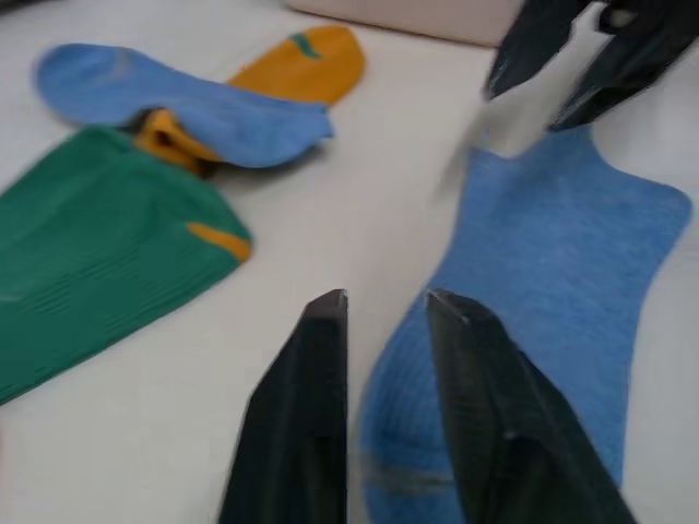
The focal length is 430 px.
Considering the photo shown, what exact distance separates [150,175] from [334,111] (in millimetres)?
118

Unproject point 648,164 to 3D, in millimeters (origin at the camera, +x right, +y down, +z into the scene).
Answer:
(150, -47, 215)

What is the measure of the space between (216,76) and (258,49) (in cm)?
4.6

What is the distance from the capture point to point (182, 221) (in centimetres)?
19.2

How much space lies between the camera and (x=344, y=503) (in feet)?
0.202

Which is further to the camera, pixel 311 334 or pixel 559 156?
pixel 559 156

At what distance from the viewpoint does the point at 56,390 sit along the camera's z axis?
0.502 ft

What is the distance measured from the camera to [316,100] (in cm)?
26.7

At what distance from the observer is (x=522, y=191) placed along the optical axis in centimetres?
19.8

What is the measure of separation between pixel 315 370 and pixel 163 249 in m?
0.137

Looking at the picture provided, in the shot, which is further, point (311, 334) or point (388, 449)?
point (388, 449)

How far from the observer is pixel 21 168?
0.241m

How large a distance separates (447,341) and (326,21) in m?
0.346

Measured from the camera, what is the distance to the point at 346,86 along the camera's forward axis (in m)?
0.280

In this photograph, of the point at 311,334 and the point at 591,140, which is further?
the point at 591,140

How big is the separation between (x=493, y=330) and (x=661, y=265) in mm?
137

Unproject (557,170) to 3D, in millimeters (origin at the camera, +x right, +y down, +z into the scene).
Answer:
(99, -42, 206)

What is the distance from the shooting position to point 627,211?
0.614 ft

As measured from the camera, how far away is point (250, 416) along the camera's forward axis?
65mm

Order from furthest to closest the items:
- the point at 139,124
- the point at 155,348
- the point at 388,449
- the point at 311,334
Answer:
the point at 139,124
the point at 155,348
the point at 388,449
the point at 311,334

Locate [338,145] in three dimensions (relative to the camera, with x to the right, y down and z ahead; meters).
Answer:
(-0.007, -0.063, 0.240)

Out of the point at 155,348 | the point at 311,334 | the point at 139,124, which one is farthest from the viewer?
the point at 139,124

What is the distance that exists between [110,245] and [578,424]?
0.180m
